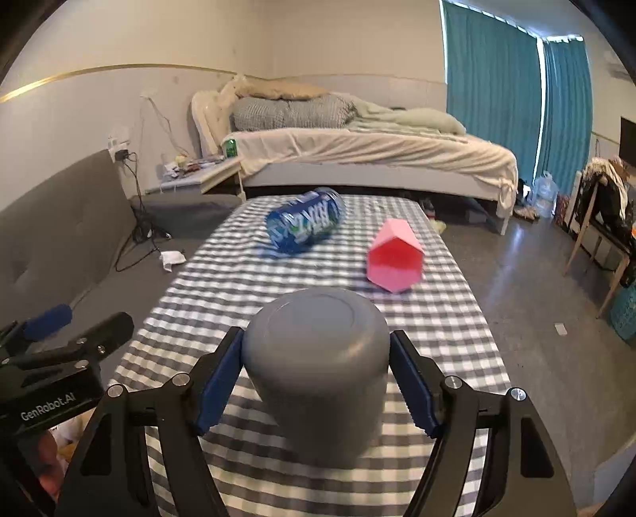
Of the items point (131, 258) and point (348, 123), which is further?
point (348, 123)

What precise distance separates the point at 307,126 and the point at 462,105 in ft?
7.19

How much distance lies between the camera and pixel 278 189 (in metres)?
1.65

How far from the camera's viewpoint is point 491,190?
1.23 m

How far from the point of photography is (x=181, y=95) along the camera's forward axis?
3.550 feet

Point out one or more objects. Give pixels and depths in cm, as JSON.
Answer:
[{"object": "desk", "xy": [449, 341], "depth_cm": 20.8}, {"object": "pink cup", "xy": [393, 259], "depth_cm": 25.2}]

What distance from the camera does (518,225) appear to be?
1527mm

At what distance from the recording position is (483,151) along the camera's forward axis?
112.3cm

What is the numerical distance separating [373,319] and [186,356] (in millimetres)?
194

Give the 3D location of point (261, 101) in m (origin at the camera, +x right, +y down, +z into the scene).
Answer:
(-0.414, -1.201, 1.458)

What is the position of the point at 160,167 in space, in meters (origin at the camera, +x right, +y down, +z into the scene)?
(-0.888, -0.561, 1.093)

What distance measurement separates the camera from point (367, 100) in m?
2.29

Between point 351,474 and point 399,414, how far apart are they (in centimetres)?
6.1

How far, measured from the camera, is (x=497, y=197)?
123.9 cm

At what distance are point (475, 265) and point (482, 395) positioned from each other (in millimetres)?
1333

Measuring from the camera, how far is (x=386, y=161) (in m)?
1.30

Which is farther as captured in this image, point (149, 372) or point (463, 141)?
point (463, 141)

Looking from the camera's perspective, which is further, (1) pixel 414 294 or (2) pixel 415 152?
(2) pixel 415 152
